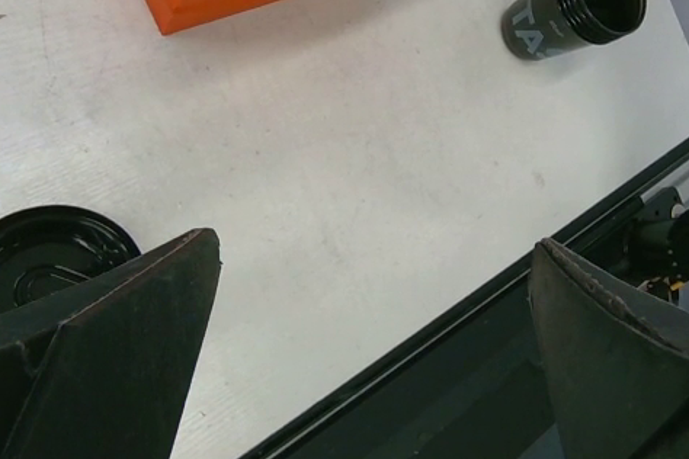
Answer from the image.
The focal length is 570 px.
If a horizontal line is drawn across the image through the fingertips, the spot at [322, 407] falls below it.
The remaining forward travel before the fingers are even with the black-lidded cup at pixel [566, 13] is 347 mm.
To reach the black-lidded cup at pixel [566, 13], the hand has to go right.
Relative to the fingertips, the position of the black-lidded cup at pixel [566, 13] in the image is higher.
